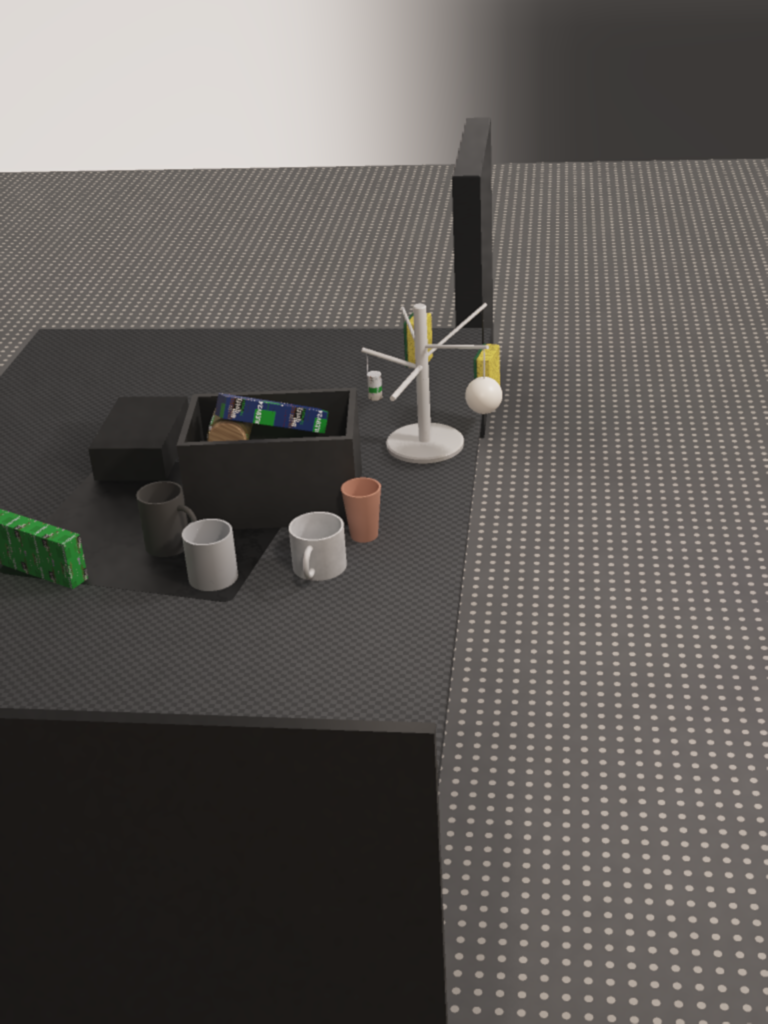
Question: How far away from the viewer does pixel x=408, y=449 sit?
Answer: About 2.58 metres from the camera.

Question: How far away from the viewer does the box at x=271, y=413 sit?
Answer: About 2.35 metres from the camera.

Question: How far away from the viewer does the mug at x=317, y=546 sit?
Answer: About 2.20 metres from the camera.

